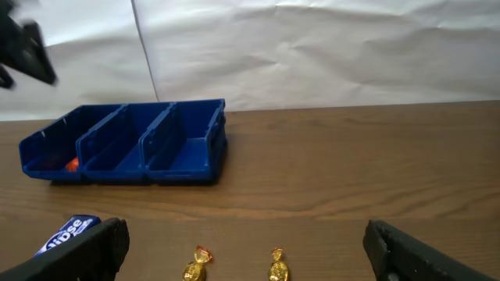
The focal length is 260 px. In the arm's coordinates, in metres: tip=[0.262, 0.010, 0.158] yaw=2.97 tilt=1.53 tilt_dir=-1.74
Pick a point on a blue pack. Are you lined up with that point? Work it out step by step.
Blue pack: at (80, 222)
Where the gripper would land if it went straight down: below the picture
Offset right in the picture ≈ -0.220 m
Offset up in the picture ≈ 0.143 m
Picture right, in the arm's axes = (cos(yaw), sin(yaw)) = (cos(2.97), sin(2.97)) = (-0.985, 0.171)
Picture up, in the arm's axes = (-sin(yaw), cos(yaw)) = (-0.171, -0.985)
Move = offset right × picture right + offset up × picture up = -0.220 × (-0.985, 0.171) + 0.143 × (-0.171, -0.985) = (0.192, -0.178) m
Goal = tip + move = (0.262, 0.010) + (0.192, -0.178) = (0.454, -0.168) m
Distance to move = √(0.192² + (-0.178)²) = 0.262 m
Lined up (within 0.02 m)? 0.262 ≥ 0.02, so no
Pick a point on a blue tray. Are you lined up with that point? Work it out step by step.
Blue tray: at (157, 141)
Where the gripper would land if it went straight down: below the picture
Offset right in the picture ≈ -0.155 m
Offset up in the picture ≈ 0.269 m
Picture right, in the arm's axes = (cos(yaw), sin(yaw)) = (cos(2.97), sin(2.97)) = (-0.985, 0.171)
Picture up, in the arm's axes = (-sin(yaw), cos(yaw)) = (-0.171, -0.985)
Move = offset right × picture right + offset up × picture up = -0.155 × (-0.985, 0.171) + 0.269 × (-0.171, -0.985) = (0.107, -0.291) m
Goal = tip + move = (0.262, 0.010) + (0.107, -0.291) = (0.369, -0.281) m
Distance to move = √(0.107² + (-0.291)²) = 0.310 m
Lined up (within 0.02 m)? 0.310 ≥ 0.02, so no
